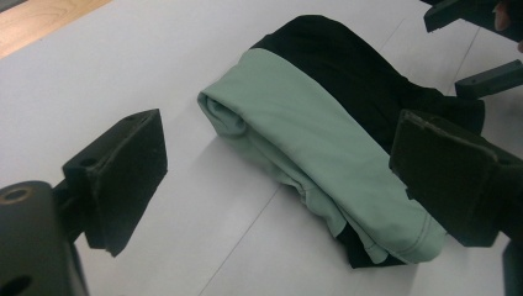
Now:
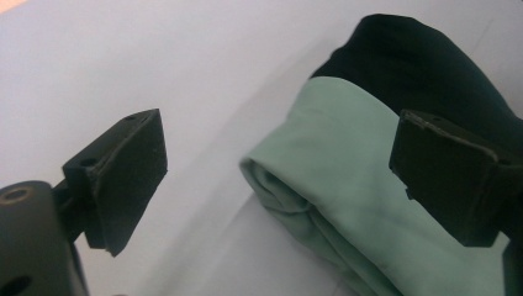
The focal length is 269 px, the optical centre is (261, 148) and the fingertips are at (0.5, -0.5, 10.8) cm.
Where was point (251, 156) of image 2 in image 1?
[204, 92]
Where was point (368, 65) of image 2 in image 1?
[286, 42]
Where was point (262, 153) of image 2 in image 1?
[213, 90]
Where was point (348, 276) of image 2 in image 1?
[274, 172]
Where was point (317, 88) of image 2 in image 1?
[252, 54]
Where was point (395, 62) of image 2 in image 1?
[304, 40]
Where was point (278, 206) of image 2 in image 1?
[225, 129]
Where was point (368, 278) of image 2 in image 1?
[281, 164]
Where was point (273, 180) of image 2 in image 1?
[220, 108]
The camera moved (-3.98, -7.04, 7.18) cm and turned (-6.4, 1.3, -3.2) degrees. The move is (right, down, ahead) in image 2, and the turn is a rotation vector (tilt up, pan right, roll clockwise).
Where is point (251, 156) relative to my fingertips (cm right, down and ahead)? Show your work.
Match in image 1: (204, 92)
Lens distortion: small
Corrected for the turn = (204, 92) rotated by (6.4, -1.3, 3.2) degrees = (200, 56)
Shift in y = 56 - 156 = -100 px
Pixels from centre = 56 - 148 = -92 px
Depth = (focal length * move down - pixels from centre * move ahead) / shift = (269 * (-7.04) - (-92) * 7.18) / (-100) = (-1893.76 - (-660.56)) / (-100) = -1233.2 / (-100) = 12.3 cm
Right of the camera = (x - centre x) * depth / focal length = (251 - 261) * 12.3 / 269 = -0.5 cm
Down from the camera = (y - centre y) * depth / focal length = (156 - 148) * 12.3 / 269 = 0.4 cm
From the fingertips = (right, down, depth) - fingertips = (-0.5, 0.4, 12.3) - (0.5, -0.5, 10.8) = (-1.0, 0.9, 1.5) cm
Between the fingers? maybe
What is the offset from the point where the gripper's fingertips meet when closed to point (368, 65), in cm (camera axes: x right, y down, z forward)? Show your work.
Match in image 1: (286, 42)
Lens distortion: small
Corrected for the turn = (286, 42) rotated by (6.4, -1.3, 3.2) degrees = (288, 7)
Shift in x = 288 - 368 = -80 px
Pixels from centre = 288 - 261 = 27 px
Depth = (focal length * move right - pixels from centre * move ahead) / shift = (269 * (-3.98) - 27 * 7.18) / (-80) = (-1070.62 - 193.86) / (-80) = -1264.48 / (-80) = 15.8 cm
Right of the camera = (x - centre x) * depth / focal length = (368 - 261) * 15.8 / 269 = 6.3 cm
Down from the camera = (y - centre y) * depth / focal length = (65 - 148) * 15.8 / 269 = -4.9 cm
From the fingertips = (right, down, depth) - fingertips = (6.3, -4.9, 15.8) - (0.5, -0.5, 10.8) = (5.8, -4.4, 5.0) cm
Between the fingers? no
